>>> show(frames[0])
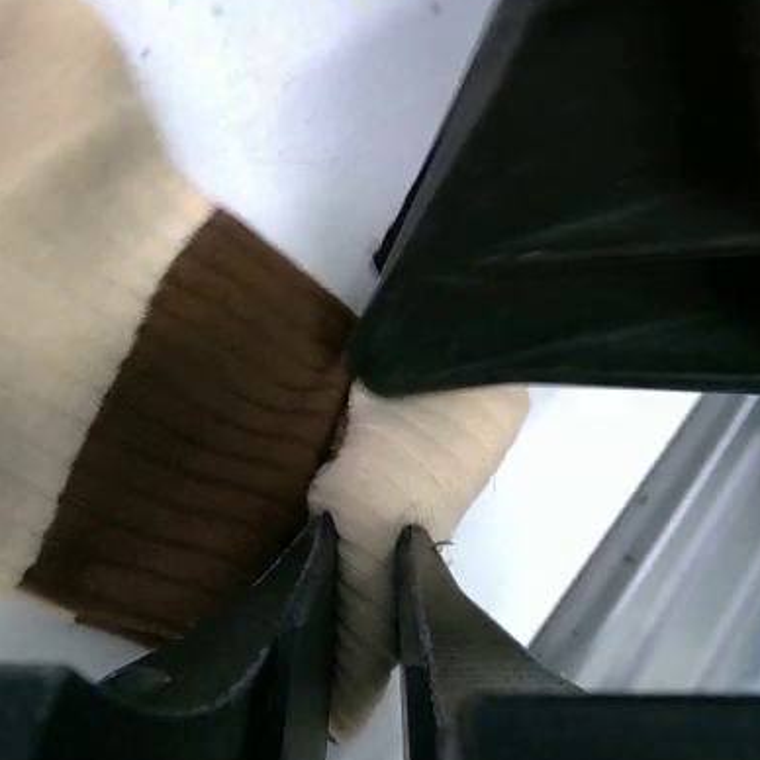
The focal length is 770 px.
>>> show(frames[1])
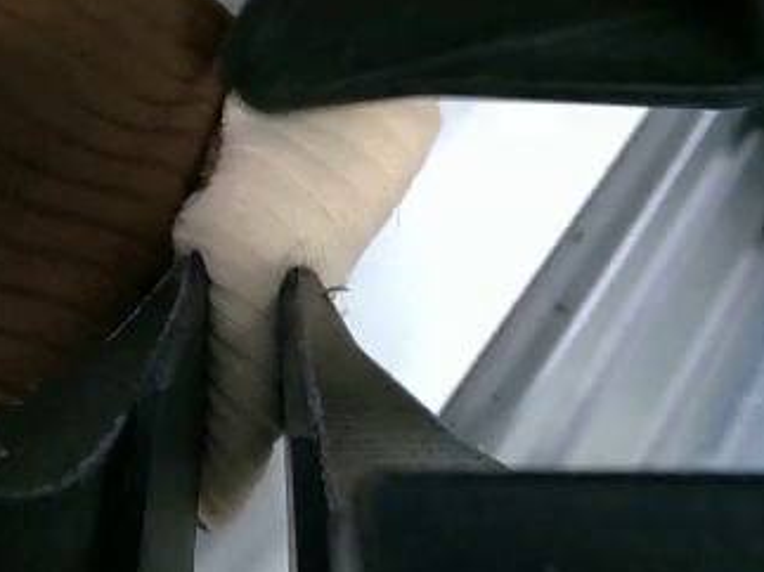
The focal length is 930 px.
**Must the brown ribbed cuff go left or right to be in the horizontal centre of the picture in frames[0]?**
right

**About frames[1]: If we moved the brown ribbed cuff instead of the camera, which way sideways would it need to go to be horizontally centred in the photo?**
right

